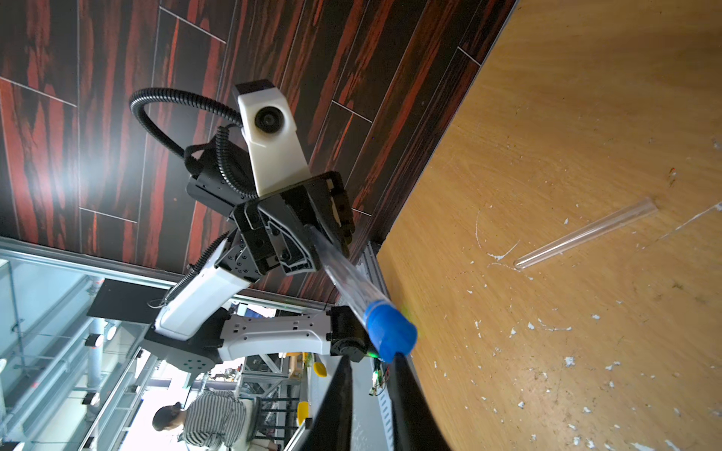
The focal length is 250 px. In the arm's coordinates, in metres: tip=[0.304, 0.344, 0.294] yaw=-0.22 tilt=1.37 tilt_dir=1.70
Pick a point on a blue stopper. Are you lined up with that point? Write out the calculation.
Blue stopper: at (392, 332)
Where the gripper would land if lowered straight down: (672, 417)
Error right in the image: about 0.001 m
Error up in the image: about 0.015 m
Image right, in the arm's axes = (cos(yaw), sin(yaw)) = (cos(-0.22), sin(-0.22)) = (0.976, -0.218)
Image up, in the arm's axes = (-sin(yaw), cos(yaw)) = (0.218, 0.976)
Move = error right * image right + error up * image up = 0.001 * (0.976, -0.218) + 0.015 * (0.218, 0.976) = (0.004, 0.014) m
New position = tip + move = (0.304, 0.344) + (0.004, 0.014) = (0.308, 0.358) m
Length of the move = sqrt(0.004^2 + 0.014^2) = 0.015 m
Lined up (within 0.02 m)? 0.015 < 0.02, so yes
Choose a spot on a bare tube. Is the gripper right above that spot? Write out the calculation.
Bare tube: at (628, 215)
Where the gripper would land if lowered straight down: (672, 417)
Error right in the image: about 0.060 m (measured in the arm's xy plane; from this camera angle, the point appears left of the landing spot)
Error up in the image: about 0.157 m
Image right, in the arm's axes = (cos(yaw), sin(yaw)) = (cos(-0.22), sin(-0.22)) = (0.976, -0.218)
Image up, in the arm's axes = (-sin(yaw), cos(yaw)) = (0.218, 0.976)
Move = error right * image right + error up * image up = 0.060 * (0.976, -0.218) + 0.157 * (0.218, 0.976) = (0.093, 0.140) m
New position = tip + move = (0.304, 0.344) + (0.093, 0.140) = (0.397, 0.484) m
Length of the move = sqrt(0.093^2 + 0.140^2) = 0.168 m
Lined up (within 0.02 m)? 0.168 >= 0.02, so no
